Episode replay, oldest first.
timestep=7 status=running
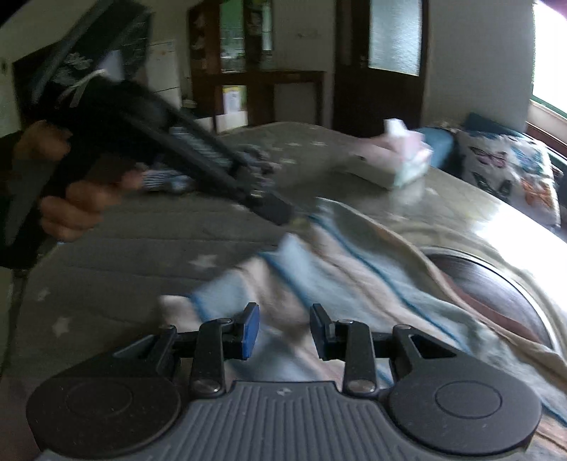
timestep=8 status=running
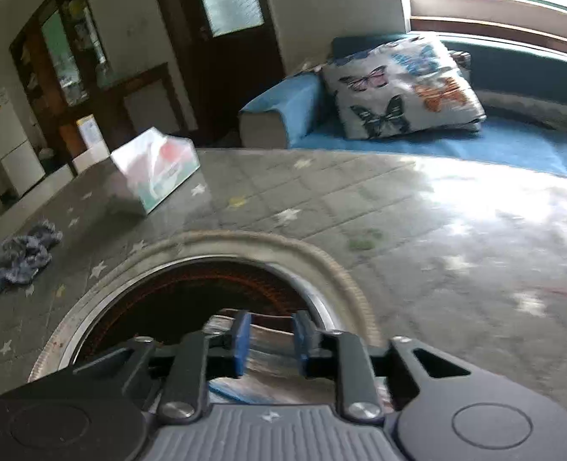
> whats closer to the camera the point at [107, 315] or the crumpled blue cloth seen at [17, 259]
the point at [107, 315]
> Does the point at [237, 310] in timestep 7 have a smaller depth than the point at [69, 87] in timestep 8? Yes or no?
yes
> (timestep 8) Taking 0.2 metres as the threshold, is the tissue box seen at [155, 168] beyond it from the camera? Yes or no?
yes
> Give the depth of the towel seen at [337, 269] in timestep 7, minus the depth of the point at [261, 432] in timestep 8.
0.147 metres
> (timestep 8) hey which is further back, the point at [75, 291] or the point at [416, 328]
the point at [75, 291]
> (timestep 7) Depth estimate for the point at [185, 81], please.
3.650 metres
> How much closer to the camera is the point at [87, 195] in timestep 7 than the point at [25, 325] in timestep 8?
0.150 metres
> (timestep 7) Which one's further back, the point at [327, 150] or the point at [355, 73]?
the point at [355, 73]
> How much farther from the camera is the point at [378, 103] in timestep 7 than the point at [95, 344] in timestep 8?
1.673 metres
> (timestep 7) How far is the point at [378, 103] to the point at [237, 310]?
2.325 metres
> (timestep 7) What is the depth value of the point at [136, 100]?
0.096 metres
